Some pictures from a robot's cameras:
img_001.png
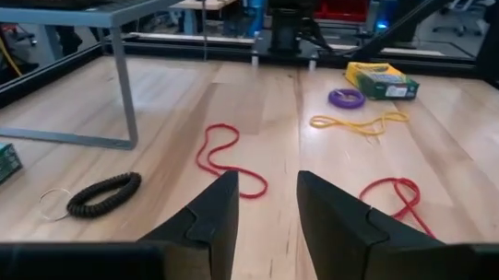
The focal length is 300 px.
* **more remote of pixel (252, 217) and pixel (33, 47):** Pixel (33, 47).
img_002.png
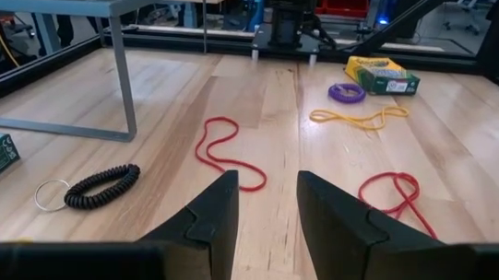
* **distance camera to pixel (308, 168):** 287 mm.
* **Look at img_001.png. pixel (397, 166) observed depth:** 307 mm.
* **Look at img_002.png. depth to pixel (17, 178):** 255 mm.
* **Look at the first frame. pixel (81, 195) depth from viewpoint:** 240 mm.
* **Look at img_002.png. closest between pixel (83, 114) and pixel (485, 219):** Pixel (485, 219).
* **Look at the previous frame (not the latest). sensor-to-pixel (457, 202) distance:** 265 mm.
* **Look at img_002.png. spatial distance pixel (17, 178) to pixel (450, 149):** 431 mm.
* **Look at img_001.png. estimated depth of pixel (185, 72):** 517 mm.
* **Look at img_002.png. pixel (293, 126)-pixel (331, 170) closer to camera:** Pixel (331, 170).
